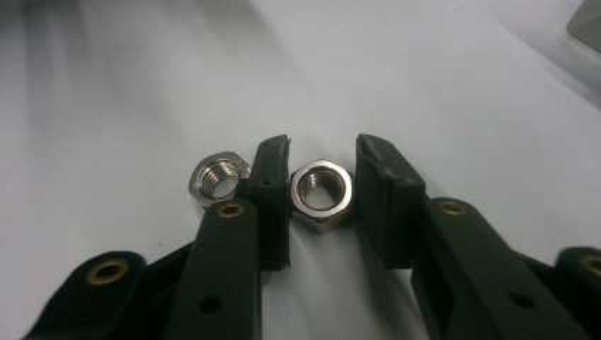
* **3D distance between point (250,118) and point (467,30):** 0.106 m
* **farther from viewpoint point (126,167) vs point (359,251):** point (126,167)
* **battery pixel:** not in the image
